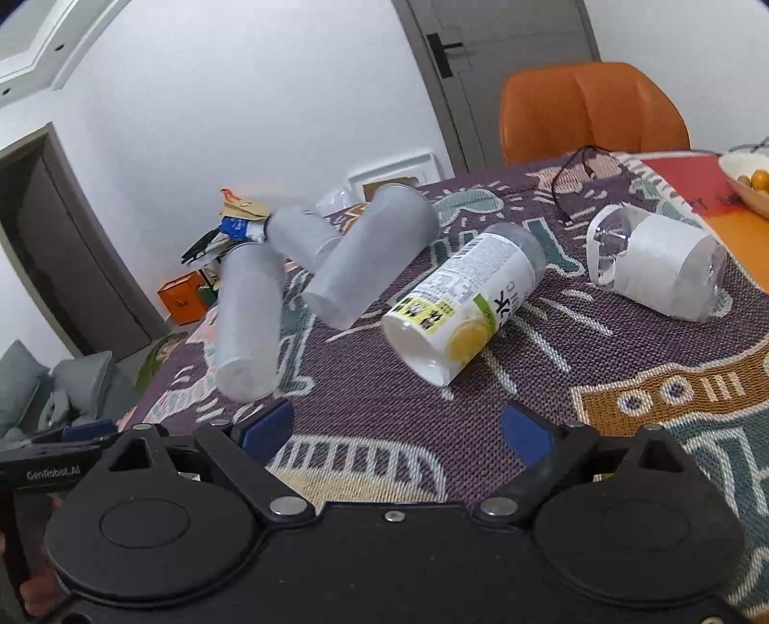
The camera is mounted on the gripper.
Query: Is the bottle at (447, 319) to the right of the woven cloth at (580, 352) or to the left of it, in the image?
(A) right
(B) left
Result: B
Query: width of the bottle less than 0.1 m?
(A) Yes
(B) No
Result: A
